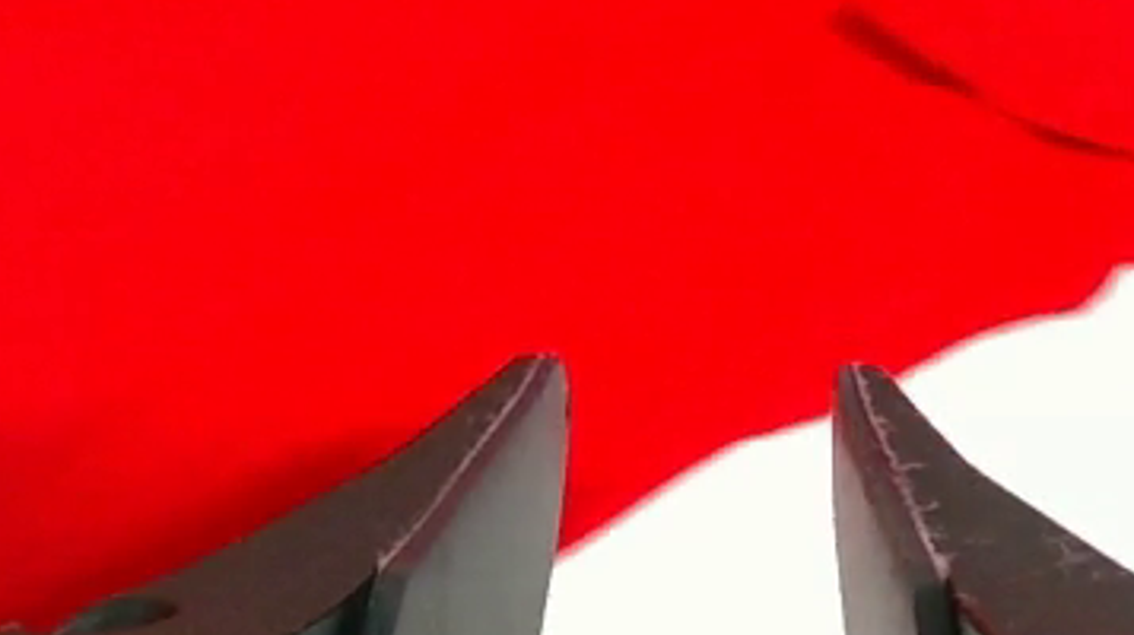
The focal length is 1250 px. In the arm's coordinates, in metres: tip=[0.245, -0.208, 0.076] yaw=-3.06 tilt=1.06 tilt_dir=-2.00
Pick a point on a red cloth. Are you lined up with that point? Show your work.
Red cloth: at (166, 173)
Where the gripper would land if lowered straight down: (447, 351)
Offset right in the image ≈ -0.042 m
Offset up in the image ≈ 0.028 m
Image right, in the arm's axes = (cos(yaw), sin(yaw)) = (cos(-3.06), sin(-3.06)) = (-0.997, -0.082)
Image up, in the arm's axes = (-sin(yaw), cos(yaw)) = (0.082, -0.997)
Move = offset right × image right + offset up × image up = -0.042 × (-0.997, -0.082) + 0.028 × (0.082, -0.997) = (0.044, -0.024) m
New position = tip + move = (0.245, -0.208) + (0.044, -0.024) = (0.289, -0.232) m
Length of the move = √(0.044² + (-0.024)²) = 0.050 m
Lined up (within 0.02 m)? 0.050 ≥ 0.02, so no
